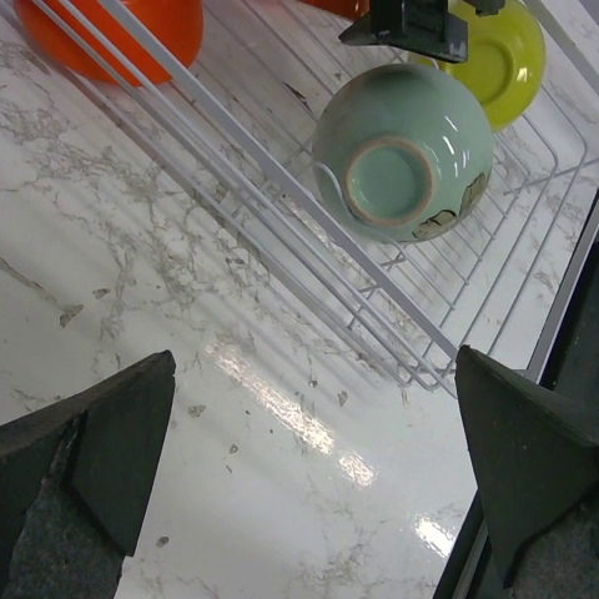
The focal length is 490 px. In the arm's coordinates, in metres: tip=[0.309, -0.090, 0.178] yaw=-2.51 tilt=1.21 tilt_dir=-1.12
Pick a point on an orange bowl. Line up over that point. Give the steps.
Orange bowl: pixel (175, 21)
Where the gripper would land: (197, 406)
Offset right in the picture ≈ -0.041 m
Offset up in the picture ≈ 0.221 m
Picture right, in the arm's axes = (cos(yaw), sin(yaw)) = (cos(-2.51), sin(-2.51)) = (-0.807, -0.590)
Picture up, in the arm's axes = (-sin(yaw), cos(yaw)) = (0.590, -0.807)
Move = offset right × picture right + offset up × picture up = -0.041 × (-0.807, -0.590) + 0.221 × (0.590, -0.807) = (0.163, -0.154) m
New position = tip + move = (0.309, -0.090) + (0.163, -0.154) = (0.472, -0.244) m
Distance to move = √(0.163² + (-0.154)²) = 0.224 m
Lined up to begin with (within 0.02 m)? 0.224 ≥ 0.02, so no
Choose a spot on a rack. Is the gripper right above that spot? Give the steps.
Rack: pixel (227, 127)
Where the gripper would land: (197, 406)
Offset right in the picture ≈ -0.017 m, after correcting for the viewing angle (in raw pixels, the point is right of the landing spot)
Offset up in the picture ≈ 0.119 m
Picture right, in the arm's axes = (cos(yaw), sin(yaw)) = (cos(-2.51), sin(-2.51)) = (-0.807, -0.590)
Picture up, in the arm's axes = (-sin(yaw), cos(yaw)) = (0.590, -0.807)
Move = offset right × picture right + offset up × picture up = -0.017 × (-0.807, -0.590) + 0.119 × (0.590, -0.807) = (0.084, -0.086) m
New position = tip + move = (0.309, -0.090) + (0.084, -0.086) = (0.393, -0.176) m
Distance to move = √(0.084² + (-0.086)²) = 0.120 m
Lined up (within 0.02 m)? 0.120 ≥ 0.02, so no
